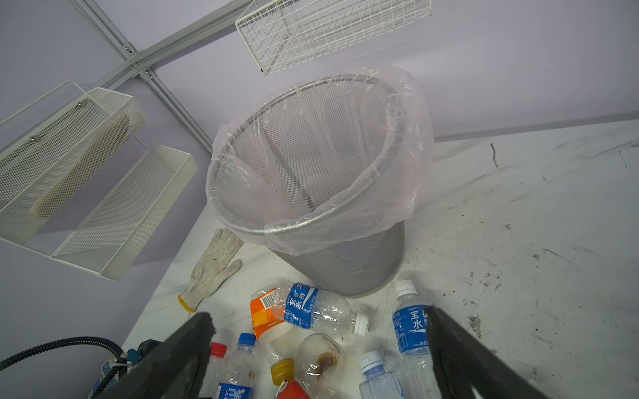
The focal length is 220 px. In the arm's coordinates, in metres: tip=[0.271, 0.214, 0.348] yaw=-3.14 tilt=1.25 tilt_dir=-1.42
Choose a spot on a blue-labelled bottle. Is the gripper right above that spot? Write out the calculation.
Blue-labelled bottle: pixel (409, 316)
Where the gripper would land: (407, 386)
Offset right in the image ~ 0.026 m
Offset up in the image ~ 0.069 m
Image right, in the arm's axes = (cos(yaw), sin(yaw)) = (cos(-3.14), sin(-3.14)) = (-1.000, -0.002)
Image up, in the arm's axes = (-sin(yaw), cos(yaw)) = (0.002, -1.000)
Move = offset right * image right + offset up * image up = 0.026 * (-1.000, -0.002) + 0.069 * (0.002, -1.000) = (-0.026, -0.069) m
New position = tip + move = (0.271, 0.214) + (-0.026, -0.069) = (0.245, 0.145) m
Distance to move = sqrt((-0.026)**2 + (-0.069)**2) = 0.074 m
Lined up (within 0.02 m)? 0.074 >= 0.02, so no
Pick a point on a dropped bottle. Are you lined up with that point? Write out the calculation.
Dropped bottle: pixel (238, 374)
Where the gripper would land: (407, 386)
Offset right in the image ~ -0.255 m
Offset up in the image ~ 0.020 m
Image right, in the arm's axes = (cos(yaw), sin(yaw)) = (cos(-3.14), sin(-3.14)) = (-1.000, -0.002)
Image up, in the arm's axes = (-sin(yaw), cos(yaw)) = (0.002, -1.000)
Move = offset right * image right + offset up * image up = -0.255 * (-1.000, -0.002) + 0.020 * (0.002, -1.000) = (0.255, -0.019) m
New position = tip + move = (0.271, 0.214) + (0.255, -0.019) = (0.526, 0.195) m
Distance to move = sqrt(0.255**2 + (-0.019)**2) = 0.256 m
Lined up (within 0.02 m)? 0.256 >= 0.02, so no
